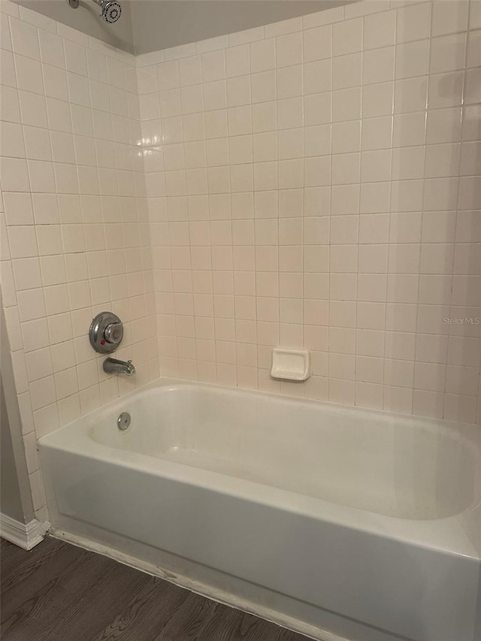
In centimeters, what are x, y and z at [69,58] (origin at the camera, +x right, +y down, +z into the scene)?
(-71, -108, 178)

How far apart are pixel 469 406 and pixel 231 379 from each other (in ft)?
3.58

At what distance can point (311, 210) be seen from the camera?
187 centimetres

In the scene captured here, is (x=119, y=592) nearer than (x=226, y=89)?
Yes

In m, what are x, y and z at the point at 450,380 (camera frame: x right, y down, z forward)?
(0.86, 0.25, 1.77)

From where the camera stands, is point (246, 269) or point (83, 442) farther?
point (246, 269)

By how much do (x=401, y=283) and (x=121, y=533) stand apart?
1.50 m

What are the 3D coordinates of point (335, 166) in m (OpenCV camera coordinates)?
(0.39, -0.64, 1.79)

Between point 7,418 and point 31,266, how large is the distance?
59cm

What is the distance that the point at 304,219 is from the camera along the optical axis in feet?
6.20

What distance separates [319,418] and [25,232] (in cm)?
145

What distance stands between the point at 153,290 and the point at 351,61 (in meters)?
1.41

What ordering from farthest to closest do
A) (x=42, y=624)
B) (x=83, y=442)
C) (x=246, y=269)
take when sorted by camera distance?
(x=246, y=269)
(x=83, y=442)
(x=42, y=624)

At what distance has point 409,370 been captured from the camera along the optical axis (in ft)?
6.01

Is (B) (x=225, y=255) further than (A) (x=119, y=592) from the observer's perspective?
Yes

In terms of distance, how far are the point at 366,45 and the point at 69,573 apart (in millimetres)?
2321

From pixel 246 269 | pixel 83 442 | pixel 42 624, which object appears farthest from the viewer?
pixel 246 269

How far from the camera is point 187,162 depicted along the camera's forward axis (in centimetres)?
211

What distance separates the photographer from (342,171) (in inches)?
70.1

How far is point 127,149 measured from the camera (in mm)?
2111

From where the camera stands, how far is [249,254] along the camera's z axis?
2.05 meters

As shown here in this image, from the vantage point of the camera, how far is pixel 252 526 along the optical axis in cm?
137

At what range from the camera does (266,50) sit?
6.01ft
